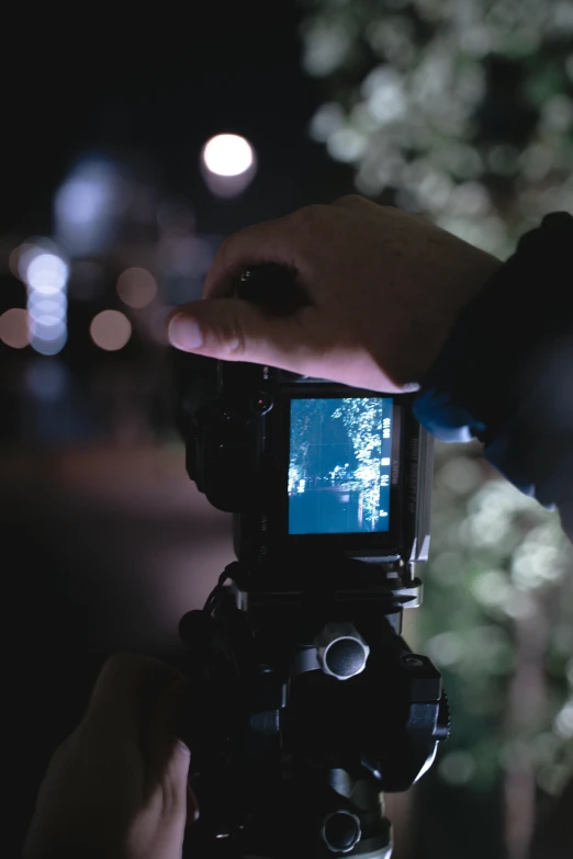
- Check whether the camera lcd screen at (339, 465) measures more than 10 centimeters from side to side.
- no
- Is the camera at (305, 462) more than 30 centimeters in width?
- no
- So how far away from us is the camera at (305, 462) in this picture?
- Roughly 45.3 centimeters from the viewpoint.
